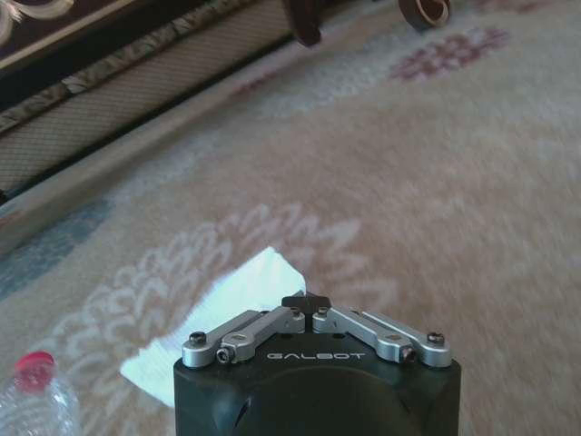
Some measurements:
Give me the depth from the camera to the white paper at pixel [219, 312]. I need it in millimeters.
312 mm, roughly.

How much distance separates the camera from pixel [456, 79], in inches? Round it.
Looks like 21 in.

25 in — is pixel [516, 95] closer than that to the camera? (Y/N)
Y

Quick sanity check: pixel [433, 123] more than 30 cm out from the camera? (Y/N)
Y

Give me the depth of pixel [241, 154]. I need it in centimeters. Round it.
Estimated at 70 cm.

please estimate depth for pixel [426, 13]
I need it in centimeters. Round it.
I'd estimate 80 cm.

